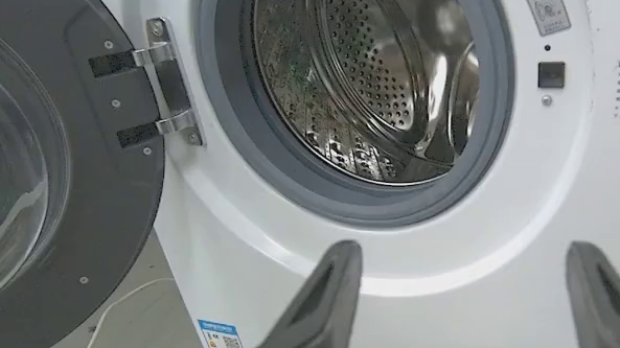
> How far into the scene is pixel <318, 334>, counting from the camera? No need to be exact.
Pixel <318, 334> sits about 9 centimeters away.
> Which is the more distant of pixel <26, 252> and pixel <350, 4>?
That's pixel <350, 4>.
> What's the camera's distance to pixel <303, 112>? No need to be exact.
I'd say 73 centimeters.
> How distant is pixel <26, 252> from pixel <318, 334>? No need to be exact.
roughly 56 centimeters
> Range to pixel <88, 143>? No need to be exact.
Estimated at 58 centimeters.
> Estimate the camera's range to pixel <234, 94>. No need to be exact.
It's roughly 62 centimeters from the lens.
